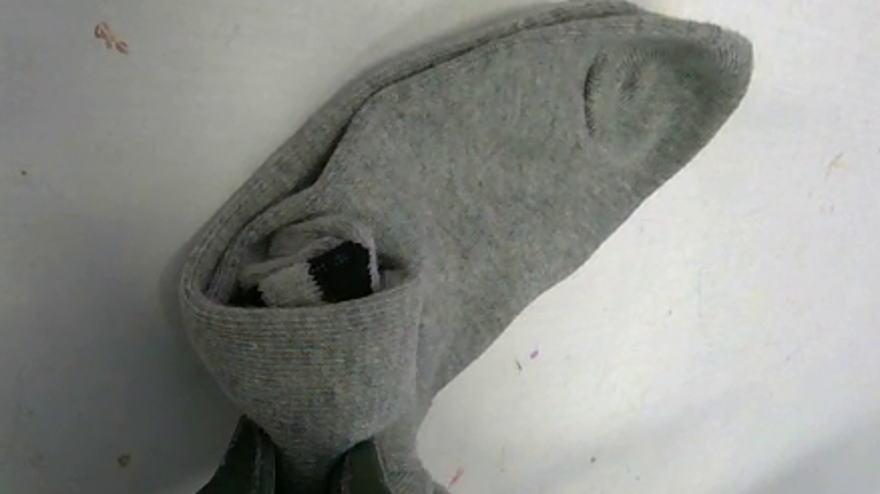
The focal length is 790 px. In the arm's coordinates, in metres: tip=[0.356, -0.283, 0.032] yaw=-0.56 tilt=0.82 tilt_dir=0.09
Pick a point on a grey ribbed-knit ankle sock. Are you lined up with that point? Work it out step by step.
Grey ribbed-knit ankle sock: at (465, 173)
Where the gripper would land if lowered straight down: (250, 394)
Gap right in the picture: about 0.049 m
Gap up in the picture: about 0.042 m
Picture right, in the arm's axes = (cos(yaw), sin(yaw)) = (cos(-0.56), sin(-0.56)) = (0.847, -0.531)
Picture up, in the arm's axes = (-sin(yaw), cos(yaw)) = (0.531, 0.847)
Move = gap right * picture right + gap up * picture up = 0.049 * (0.847, -0.531) + 0.042 * (0.531, 0.847) = (0.064, 0.010) m
Goal = tip + move = (0.356, -0.283) + (0.064, 0.010) = (0.420, -0.273) m
Distance to move = sqrt(0.064^2 + 0.010^2) = 0.065 m
Lined up (within 0.02 m)? 0.065 >= 0.02, so no
